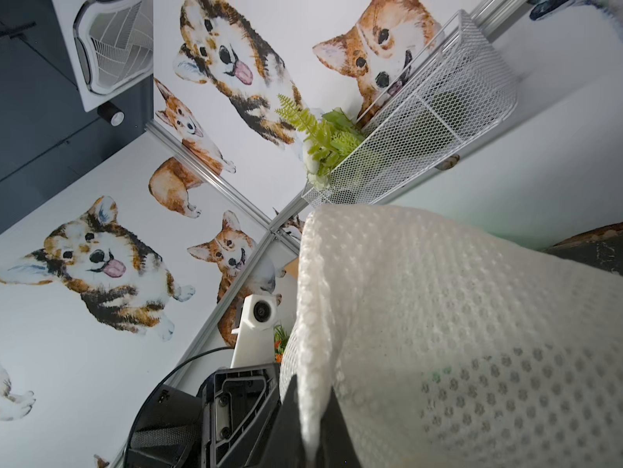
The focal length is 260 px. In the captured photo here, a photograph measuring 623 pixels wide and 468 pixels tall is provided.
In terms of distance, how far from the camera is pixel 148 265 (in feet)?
2.54

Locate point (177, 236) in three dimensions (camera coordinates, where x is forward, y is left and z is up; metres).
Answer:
(0.838, 0.431, -0.008)

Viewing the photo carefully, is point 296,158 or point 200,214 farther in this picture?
point 200,214

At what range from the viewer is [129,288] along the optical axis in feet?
2.41

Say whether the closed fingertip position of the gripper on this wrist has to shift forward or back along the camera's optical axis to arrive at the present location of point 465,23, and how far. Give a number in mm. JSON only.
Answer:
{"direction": "forward", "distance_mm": 247}

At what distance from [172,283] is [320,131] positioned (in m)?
0.63

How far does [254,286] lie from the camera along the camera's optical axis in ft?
2.98

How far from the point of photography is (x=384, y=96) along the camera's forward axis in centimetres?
50.0

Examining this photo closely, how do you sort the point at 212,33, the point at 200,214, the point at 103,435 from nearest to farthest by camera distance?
the point at 212,33 → the point at 103,435 → the point at 200,214

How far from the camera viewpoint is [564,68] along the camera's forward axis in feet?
1.23

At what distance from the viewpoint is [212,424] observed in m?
0.24

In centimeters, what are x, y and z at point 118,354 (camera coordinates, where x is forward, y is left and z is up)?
(67.8, 50.5, -29.4)

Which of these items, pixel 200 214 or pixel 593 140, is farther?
pixel 200 214

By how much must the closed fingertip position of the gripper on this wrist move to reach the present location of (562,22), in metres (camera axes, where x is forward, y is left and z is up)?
(0.253, -0.330, 0.311)

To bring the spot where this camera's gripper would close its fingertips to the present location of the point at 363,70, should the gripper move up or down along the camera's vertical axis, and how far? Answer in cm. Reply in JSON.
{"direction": "up", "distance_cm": 33.4}

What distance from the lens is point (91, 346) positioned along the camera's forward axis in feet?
2.16

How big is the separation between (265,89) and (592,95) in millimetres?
577

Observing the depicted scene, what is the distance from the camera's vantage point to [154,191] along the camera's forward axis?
846 mm

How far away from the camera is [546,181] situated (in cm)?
48.2

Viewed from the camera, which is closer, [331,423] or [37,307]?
[331,423]

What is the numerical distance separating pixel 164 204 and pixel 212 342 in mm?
435

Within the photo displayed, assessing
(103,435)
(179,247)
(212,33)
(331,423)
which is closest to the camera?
(331,423)

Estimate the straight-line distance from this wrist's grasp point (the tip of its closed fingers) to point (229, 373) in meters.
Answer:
0.19

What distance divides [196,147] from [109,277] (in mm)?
450

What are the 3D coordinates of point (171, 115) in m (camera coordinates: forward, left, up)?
(0.822, 0.438, 0.346)

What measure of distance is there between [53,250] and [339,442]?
918mm

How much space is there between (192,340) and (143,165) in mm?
547
